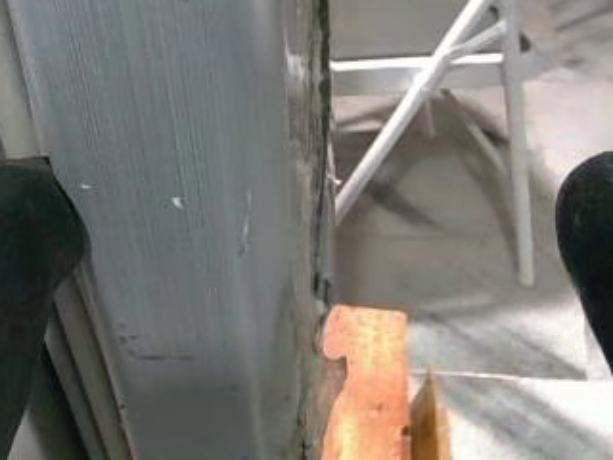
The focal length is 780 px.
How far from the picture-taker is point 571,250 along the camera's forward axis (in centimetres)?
10.0

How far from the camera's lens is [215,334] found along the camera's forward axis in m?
0.111

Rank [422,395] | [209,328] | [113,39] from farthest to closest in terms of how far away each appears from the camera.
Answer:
1. [422,395]
2. [209,328]
3. [113,39]

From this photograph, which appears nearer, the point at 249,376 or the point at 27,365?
the point at 27,365

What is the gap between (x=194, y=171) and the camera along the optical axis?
0.093 metres

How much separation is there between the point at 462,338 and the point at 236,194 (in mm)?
1021

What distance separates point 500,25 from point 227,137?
32.84 inches

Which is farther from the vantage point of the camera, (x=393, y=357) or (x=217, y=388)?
(x=393, y=357)

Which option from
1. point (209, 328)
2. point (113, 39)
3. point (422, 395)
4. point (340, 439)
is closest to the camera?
point (113, 39)

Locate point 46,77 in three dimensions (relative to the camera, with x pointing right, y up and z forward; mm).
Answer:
(-29, 17, 85)

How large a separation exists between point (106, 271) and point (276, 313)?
24 millimetres

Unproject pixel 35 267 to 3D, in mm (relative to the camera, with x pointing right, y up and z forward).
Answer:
(-30, -4, 87)

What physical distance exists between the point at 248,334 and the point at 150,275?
1.7 centimetres

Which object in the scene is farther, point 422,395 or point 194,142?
point 422,395

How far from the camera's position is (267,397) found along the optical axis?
122mm

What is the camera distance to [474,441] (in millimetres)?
972

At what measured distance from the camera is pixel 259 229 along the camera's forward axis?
101mm

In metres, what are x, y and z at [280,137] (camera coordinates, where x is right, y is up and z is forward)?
(-0.003, 0.011, 0.095)

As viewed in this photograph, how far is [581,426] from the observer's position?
98.6 centimetres

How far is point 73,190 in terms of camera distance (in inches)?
3.71

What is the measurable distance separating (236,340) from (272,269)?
0.013 metres

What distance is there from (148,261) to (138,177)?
0.014 m

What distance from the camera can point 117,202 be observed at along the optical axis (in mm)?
95
